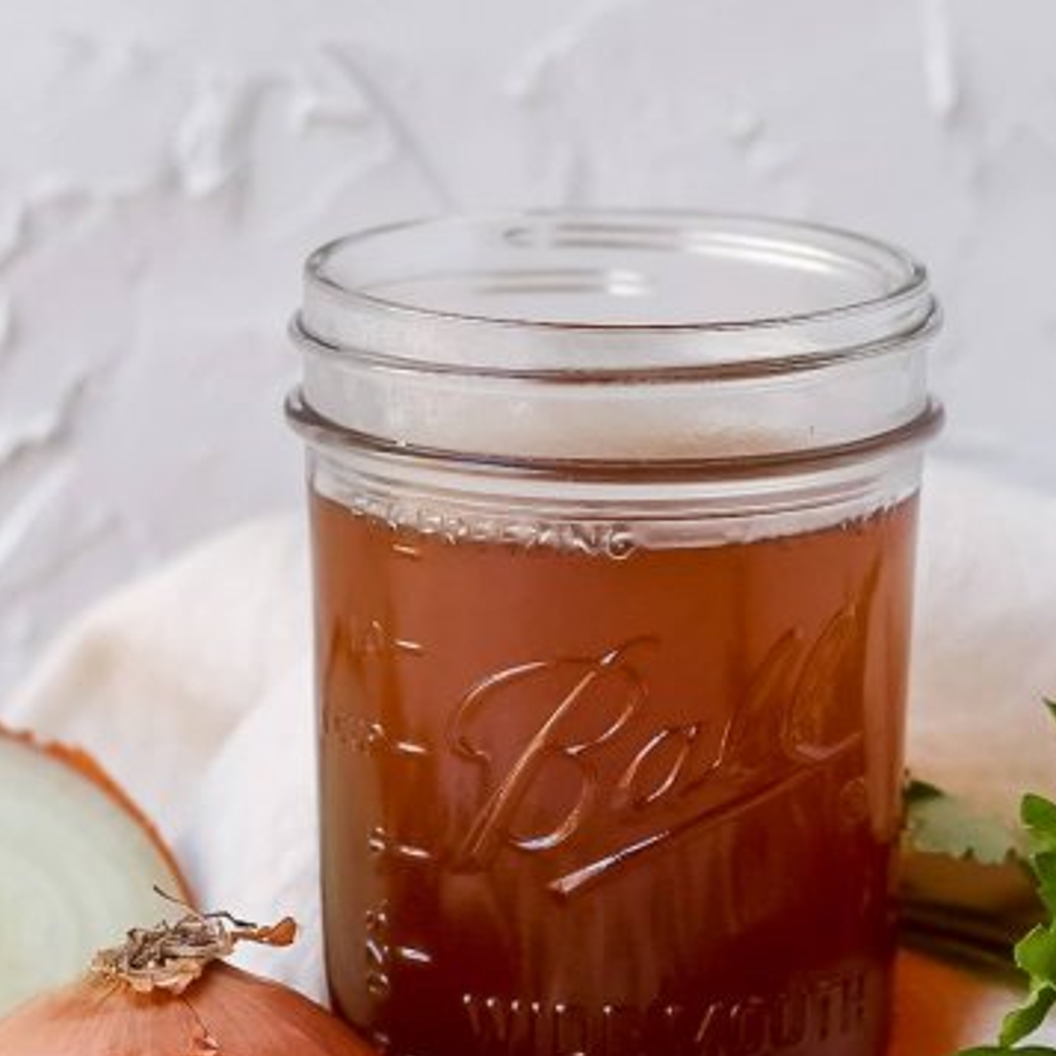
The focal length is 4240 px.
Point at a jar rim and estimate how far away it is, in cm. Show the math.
Location: (631, 246)
Edge pixels: (306, 294), (933, 300)
Apparent size = √((933 - 306)² + (300 - 294)²) = 627 px
Physical size ≈ 8.6 cm
Distance from the camera = focal length × physical size / apparent size = 4240 × 8.6 / 627 = 58.2 cm
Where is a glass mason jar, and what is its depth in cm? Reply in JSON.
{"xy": [610, 667], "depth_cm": 53.1}
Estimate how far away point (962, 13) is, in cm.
71.5
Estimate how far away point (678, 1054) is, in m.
0.548
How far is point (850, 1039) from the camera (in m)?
0.567
